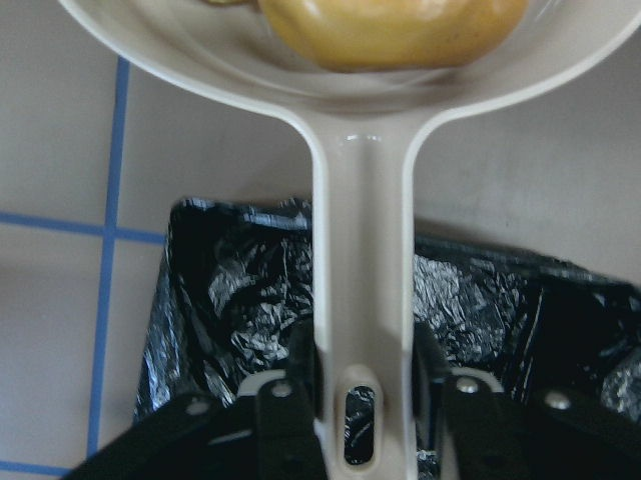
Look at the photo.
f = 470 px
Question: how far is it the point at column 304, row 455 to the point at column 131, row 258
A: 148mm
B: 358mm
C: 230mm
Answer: B: 358mm

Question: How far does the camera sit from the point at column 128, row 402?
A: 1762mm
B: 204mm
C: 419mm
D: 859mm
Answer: C: 419mm

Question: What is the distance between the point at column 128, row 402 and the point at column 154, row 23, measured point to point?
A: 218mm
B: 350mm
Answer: B: 350mm

